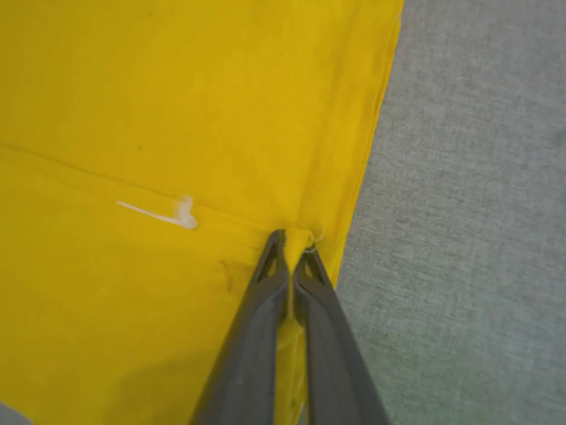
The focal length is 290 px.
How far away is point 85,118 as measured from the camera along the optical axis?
0.109 metres

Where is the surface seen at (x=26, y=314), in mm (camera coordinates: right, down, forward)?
(-93, 37, 101)

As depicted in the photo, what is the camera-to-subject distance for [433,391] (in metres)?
0.090

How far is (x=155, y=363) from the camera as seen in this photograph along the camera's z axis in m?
0.096

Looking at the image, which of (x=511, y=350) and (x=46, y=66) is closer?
(x=511, y=350)

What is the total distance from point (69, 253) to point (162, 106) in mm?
63

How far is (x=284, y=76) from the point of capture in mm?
106

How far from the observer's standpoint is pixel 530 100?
0.329 ft

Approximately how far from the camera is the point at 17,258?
4.09 inches

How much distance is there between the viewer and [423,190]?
0.098 metres

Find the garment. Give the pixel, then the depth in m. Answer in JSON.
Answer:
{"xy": [137, 118], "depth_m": 0.107}

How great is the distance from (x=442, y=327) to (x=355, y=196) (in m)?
0.050

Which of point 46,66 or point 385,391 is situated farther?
point 46,66

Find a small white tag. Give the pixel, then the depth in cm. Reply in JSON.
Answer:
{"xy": [186, 218], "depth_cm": 10.0}

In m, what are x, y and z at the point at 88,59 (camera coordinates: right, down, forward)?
(-0.078, -0.061, 0.112)

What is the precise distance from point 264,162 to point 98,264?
0.069 meters

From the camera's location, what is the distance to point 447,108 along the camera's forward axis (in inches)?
4.00

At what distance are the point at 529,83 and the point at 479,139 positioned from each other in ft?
0.096
